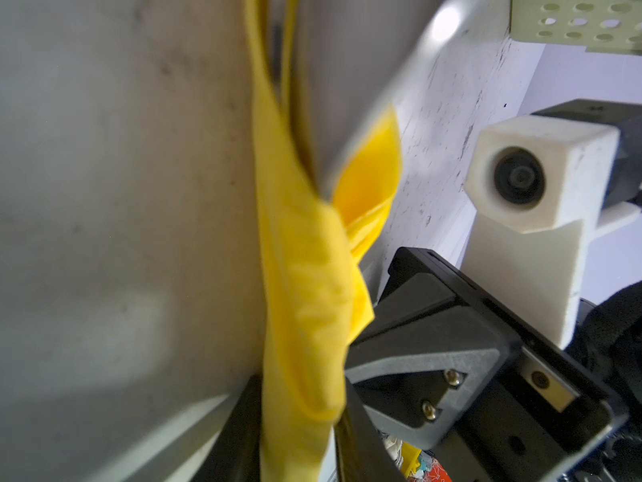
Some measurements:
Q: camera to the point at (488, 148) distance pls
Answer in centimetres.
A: 10 centimetres.
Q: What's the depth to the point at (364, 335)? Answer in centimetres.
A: 11 centimetres.
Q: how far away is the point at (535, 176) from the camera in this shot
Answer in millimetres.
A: 96 millimetres.
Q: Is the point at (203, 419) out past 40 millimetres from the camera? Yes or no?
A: Yes.
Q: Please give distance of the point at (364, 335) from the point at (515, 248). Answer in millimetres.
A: 73 millimetres.
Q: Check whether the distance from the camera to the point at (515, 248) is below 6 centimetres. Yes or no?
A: No.
